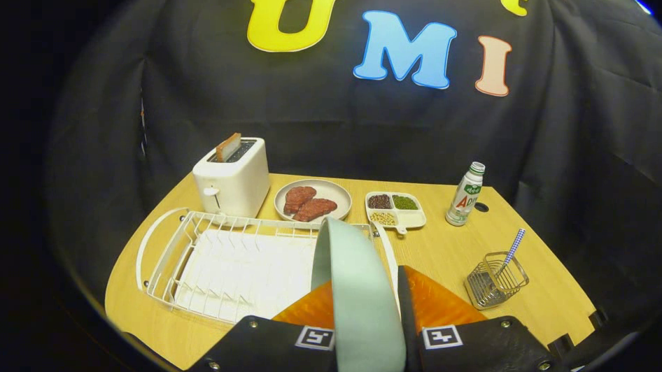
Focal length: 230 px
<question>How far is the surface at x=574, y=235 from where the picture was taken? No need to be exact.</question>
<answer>49 cm</answer>
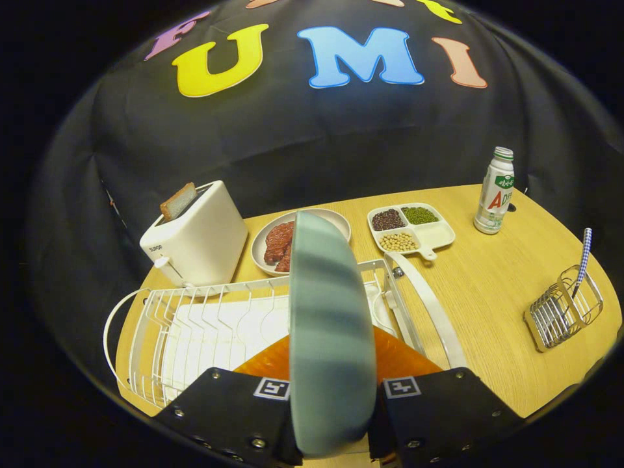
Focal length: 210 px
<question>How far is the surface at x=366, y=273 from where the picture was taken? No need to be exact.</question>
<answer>32 cm</answer>
